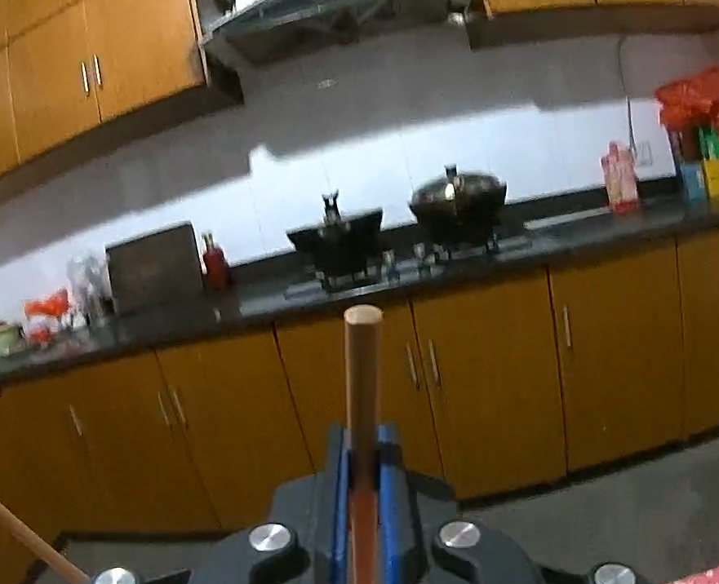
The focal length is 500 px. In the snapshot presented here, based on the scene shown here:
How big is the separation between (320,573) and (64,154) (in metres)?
2.04

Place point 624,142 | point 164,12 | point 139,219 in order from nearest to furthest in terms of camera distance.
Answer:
1. point 164,12
2. point 624,142
3. point 139,219

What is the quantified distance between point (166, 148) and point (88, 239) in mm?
537

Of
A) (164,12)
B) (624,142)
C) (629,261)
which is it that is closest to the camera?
(629,261)

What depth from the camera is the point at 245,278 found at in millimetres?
1896

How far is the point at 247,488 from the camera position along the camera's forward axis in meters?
1.46

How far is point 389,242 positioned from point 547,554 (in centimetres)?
117.0

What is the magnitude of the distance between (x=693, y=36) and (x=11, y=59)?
2779 millimetres

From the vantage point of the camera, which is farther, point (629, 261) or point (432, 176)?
point (432, 176)

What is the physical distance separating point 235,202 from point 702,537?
6.282ft

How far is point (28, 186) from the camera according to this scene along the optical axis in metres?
1.87

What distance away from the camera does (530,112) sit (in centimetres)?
172.4

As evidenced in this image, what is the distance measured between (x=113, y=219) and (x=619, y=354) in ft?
6.41

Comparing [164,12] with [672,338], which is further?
[164,12]

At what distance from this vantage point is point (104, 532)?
1.57 m

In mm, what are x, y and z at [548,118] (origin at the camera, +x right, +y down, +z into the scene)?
(707, -660, 1720)

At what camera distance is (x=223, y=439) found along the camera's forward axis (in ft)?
4.68

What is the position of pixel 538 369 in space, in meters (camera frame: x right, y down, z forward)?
(0.496, 0.211, 1.321)

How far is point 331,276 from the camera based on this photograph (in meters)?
1.56

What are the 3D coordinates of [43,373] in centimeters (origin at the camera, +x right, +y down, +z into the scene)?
(-107.9, 26.4, 145.1)

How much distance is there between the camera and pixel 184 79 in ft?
4.71

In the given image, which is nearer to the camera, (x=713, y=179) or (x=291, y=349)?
(x=291, y=349)

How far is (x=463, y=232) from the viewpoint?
1.51 metres
